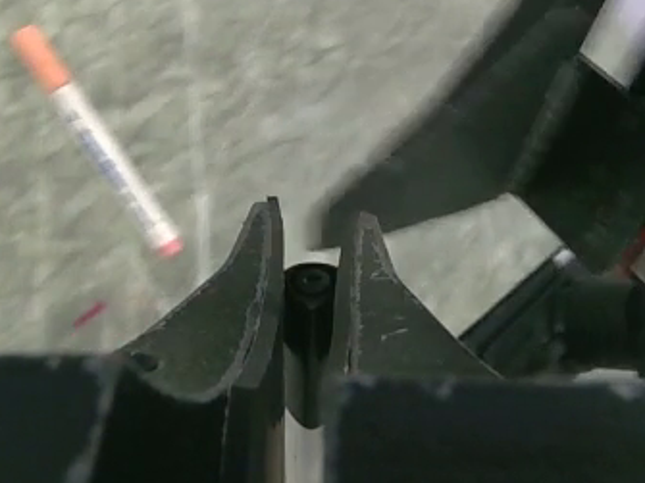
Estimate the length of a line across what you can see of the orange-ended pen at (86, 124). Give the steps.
True size ≈ 12.4 cm
Edge pixels: (20, 29), (176, 253)
Size in the image = sqrt((176 - 20)^2 + (253 - 29)^2) = 273 px
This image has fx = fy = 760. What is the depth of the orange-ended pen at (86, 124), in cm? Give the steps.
Distance = focal length * true size / size in the image = 760 * 12.4 / 273 = 34.5 cm
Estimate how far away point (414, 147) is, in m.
0.18
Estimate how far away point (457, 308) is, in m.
0.49
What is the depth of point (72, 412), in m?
0.03
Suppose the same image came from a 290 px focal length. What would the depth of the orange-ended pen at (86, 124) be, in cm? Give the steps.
Distance = focal length * true size / size in the image = 290 * 12.4 / 273 = 13.2 cm
